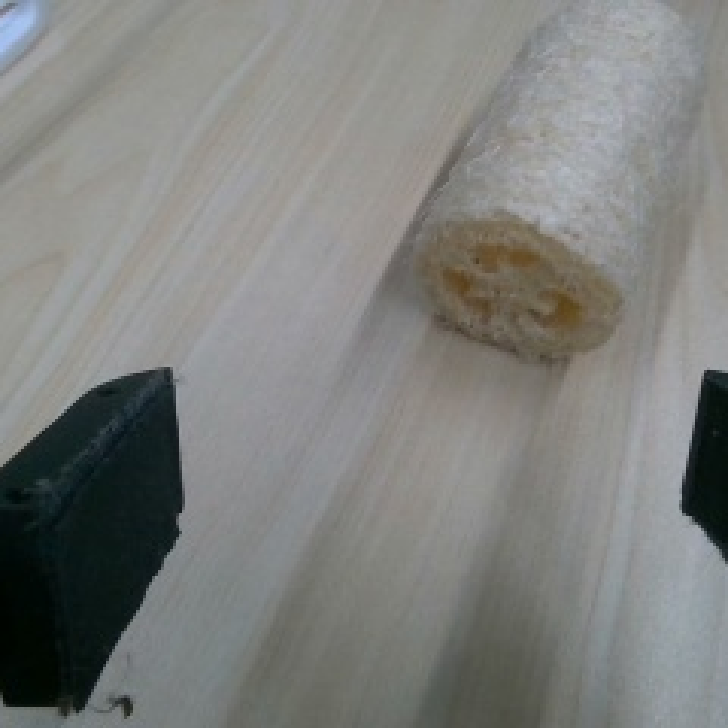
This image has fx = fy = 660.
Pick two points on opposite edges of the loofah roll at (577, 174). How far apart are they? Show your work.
Actual size ≈ 4.1 cm
Endpoints: (478, 130), (656, 209)
Size in pixels = √((656 − 478)² + (209 − 130)²) = 195 px
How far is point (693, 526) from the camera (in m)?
0.143
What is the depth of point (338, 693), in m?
0.126
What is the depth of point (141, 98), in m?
0.209
